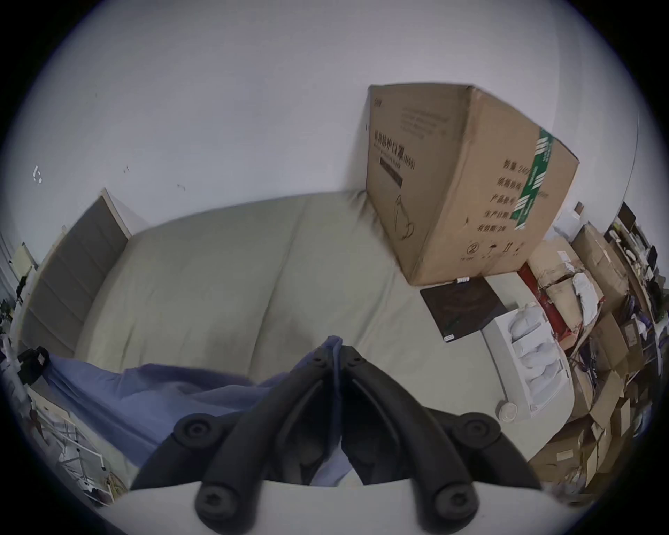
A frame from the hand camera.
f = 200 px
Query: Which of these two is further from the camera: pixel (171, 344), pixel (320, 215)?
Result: pixel (320, 215)
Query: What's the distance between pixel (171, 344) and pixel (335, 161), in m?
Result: approx. 0.930 m
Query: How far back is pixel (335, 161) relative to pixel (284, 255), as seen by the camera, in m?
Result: approx. 0.199 m
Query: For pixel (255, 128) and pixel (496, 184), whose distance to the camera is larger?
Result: pixel (255, 128)
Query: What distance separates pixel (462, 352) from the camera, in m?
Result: approx. 0.387 m
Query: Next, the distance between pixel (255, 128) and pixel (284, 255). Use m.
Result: approx. 0.569 m
